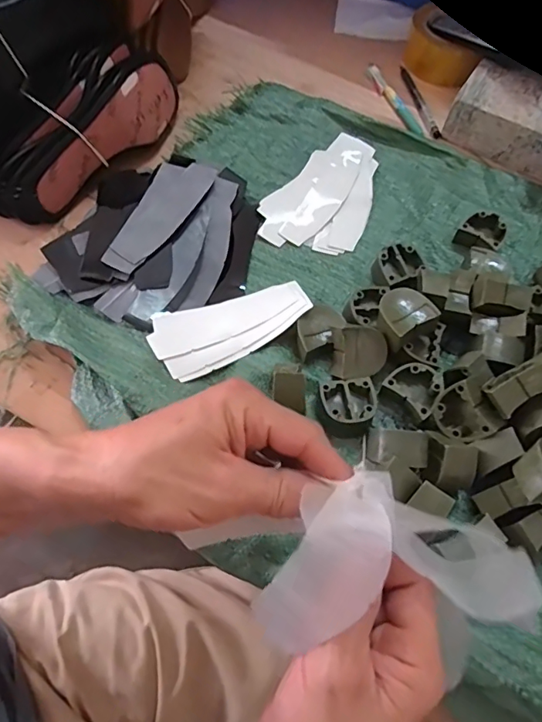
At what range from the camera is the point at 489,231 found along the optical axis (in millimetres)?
494

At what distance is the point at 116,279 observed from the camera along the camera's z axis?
1.435 ft

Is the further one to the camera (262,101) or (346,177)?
(262,101)

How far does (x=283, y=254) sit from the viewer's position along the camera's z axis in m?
0.486

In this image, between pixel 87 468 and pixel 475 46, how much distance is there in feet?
2.027

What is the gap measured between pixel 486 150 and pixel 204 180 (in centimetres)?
32.0

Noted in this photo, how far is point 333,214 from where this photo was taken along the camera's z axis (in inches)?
19.94

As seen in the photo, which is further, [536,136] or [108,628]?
[536,136]

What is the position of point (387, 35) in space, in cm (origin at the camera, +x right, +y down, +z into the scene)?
(15.3, -42.7, 64.8)

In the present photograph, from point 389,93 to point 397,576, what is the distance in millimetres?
564

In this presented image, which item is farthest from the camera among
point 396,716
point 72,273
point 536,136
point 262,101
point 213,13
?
point 213,13

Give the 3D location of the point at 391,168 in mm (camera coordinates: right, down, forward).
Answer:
(131, -210, 538)

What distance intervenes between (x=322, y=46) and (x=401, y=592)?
677 millimetres

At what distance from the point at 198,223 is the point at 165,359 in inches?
5.55

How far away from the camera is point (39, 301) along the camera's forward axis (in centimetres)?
41.6

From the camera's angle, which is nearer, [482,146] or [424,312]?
[424,312]

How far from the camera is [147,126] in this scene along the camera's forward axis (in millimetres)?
519

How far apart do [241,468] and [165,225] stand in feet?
0.954

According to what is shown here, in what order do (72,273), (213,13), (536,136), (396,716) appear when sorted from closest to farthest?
(396,716) → (72,273) → (536,136) → (213,13)

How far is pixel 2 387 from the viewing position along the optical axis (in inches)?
16.26

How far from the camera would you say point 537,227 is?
51.1 cm

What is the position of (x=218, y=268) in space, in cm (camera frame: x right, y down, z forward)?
(-4.8, -8.6, 45.9)

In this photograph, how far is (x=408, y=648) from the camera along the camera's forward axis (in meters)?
0.228
